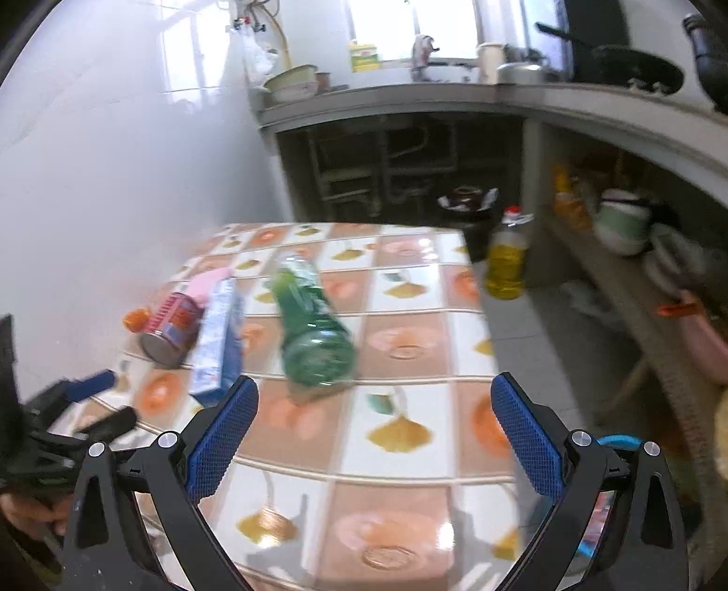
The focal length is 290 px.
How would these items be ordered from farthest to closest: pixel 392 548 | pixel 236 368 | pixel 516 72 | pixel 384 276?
pixel 516 72 > pixel 384 276 > pixel 236 368 > pixel 392 548

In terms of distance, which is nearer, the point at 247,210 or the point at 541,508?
the point at 541,508

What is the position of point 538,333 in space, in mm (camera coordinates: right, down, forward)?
(597, 128, 856)

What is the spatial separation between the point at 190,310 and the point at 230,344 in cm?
10.6

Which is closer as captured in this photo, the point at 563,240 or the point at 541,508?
the point at 541,508

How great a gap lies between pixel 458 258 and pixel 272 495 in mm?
392

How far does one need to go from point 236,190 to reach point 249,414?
949 millimetres

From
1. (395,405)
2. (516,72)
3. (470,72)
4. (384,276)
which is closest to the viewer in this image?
(395,405)

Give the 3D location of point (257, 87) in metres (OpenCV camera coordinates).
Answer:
(-0.452, -0.865, 0.916)

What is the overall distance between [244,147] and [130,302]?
2.322 feet

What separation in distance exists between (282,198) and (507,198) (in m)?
1.048

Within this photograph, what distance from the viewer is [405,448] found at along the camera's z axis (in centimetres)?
21.4

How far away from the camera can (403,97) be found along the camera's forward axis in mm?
867

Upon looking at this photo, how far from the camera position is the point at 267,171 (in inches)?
43.08

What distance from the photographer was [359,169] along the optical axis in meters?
1.479

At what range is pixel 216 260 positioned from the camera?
56.3cm

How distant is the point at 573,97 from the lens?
394 millimetres

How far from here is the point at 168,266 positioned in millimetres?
570

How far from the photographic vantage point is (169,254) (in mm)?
574

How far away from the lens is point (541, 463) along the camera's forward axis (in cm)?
6.1

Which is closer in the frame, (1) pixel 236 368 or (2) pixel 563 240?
(1) pixel 236 368

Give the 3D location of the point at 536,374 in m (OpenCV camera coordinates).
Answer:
(0.516, 0.236, 0.737)

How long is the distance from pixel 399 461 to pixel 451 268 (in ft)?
0.924
